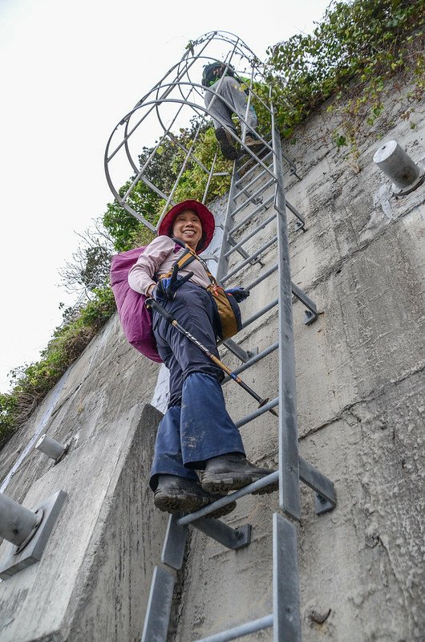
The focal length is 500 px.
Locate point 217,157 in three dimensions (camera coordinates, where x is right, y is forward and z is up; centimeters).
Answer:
(6, 533, 174)

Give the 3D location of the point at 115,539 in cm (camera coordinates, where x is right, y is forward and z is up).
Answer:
(-42, 213, -93)

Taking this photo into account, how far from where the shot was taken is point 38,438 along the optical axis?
585 cm

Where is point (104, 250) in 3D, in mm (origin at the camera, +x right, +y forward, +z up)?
(-2080, 9633, 1353)

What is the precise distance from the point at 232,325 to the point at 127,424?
2.56 ft

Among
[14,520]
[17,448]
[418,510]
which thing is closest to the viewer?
[418,510]

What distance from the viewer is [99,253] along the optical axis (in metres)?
9.67

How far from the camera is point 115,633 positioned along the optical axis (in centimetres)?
196

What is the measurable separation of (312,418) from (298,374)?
1.06 ft

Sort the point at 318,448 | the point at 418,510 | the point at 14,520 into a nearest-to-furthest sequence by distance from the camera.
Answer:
the point at 418,510 < the point at 318,448 < the point at 14,520

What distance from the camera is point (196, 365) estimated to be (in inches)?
82.4

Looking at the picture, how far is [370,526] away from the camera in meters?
1.64

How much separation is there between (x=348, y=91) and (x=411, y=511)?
3.87 metres

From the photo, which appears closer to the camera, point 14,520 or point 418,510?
point 418,510

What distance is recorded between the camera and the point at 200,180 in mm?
5562

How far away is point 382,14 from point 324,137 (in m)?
1.26

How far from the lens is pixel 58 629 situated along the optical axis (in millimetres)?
1810

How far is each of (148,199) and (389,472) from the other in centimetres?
672

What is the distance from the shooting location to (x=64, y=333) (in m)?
7.75

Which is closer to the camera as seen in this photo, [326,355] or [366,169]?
[326,355]

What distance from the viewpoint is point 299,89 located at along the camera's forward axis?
15.6ft

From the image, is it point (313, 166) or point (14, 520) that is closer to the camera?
point (14, 520)

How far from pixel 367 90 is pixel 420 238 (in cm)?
210
